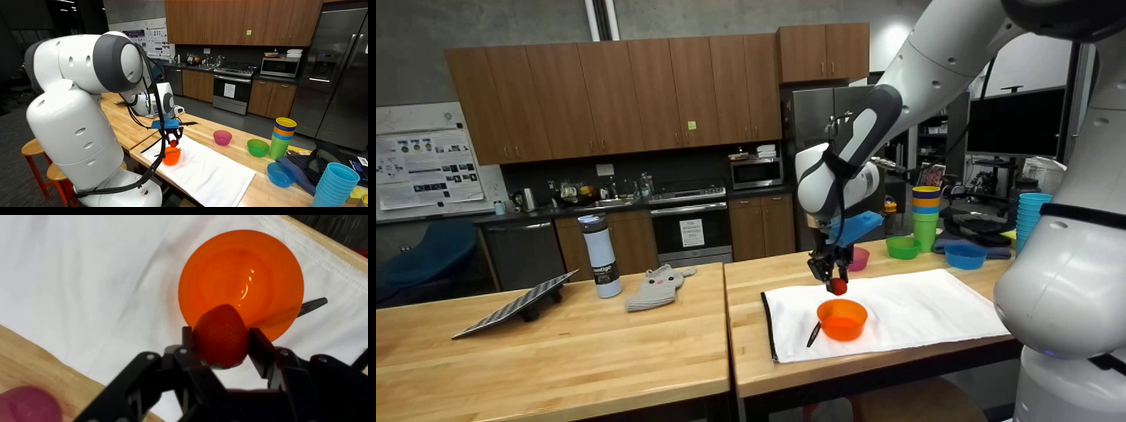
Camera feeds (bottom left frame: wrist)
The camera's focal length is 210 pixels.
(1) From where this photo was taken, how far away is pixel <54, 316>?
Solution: around 28.6 centimeters
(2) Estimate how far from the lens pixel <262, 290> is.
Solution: around 22.1 centimeters
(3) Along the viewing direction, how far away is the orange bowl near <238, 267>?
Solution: around 22.4 centimeters
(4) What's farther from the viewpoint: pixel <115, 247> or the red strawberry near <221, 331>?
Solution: pixel <115, 247>
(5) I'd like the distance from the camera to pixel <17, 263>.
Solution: around 27.1 centimeters
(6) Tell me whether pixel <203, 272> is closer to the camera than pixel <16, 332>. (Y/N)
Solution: Y
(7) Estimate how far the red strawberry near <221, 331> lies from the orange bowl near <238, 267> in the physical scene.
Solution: around 10.0 centimeters
